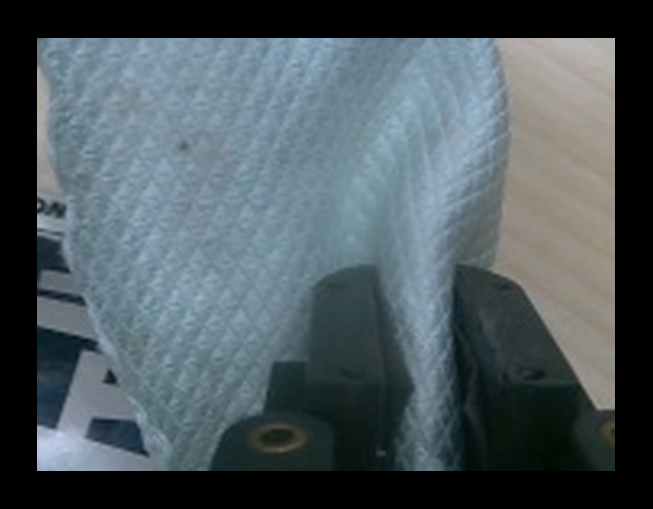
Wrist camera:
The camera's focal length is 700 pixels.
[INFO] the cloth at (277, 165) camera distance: 0.097 m
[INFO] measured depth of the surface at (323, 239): 0.101 m
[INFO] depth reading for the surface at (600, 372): 0.145 m
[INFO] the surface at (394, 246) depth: 0.096 m
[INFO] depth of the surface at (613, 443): 0.067 m
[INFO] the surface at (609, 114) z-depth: 0.171 m
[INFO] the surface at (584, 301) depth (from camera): 0.151 m
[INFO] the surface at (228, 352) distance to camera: 0.093 m
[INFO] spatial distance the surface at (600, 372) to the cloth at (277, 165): 0.088 m
